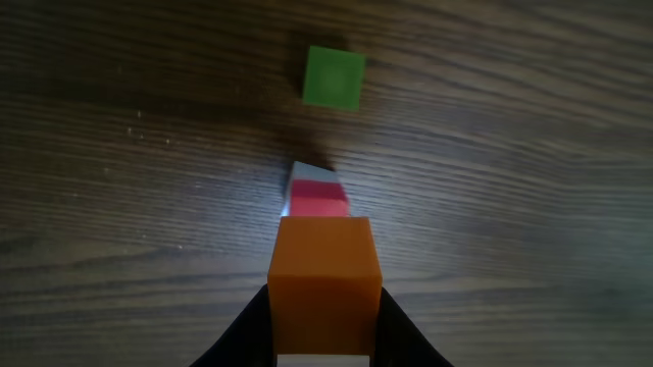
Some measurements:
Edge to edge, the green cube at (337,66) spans 2.5cm.
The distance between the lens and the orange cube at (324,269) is 8.0cm.
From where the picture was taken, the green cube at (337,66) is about 15.1cm away.
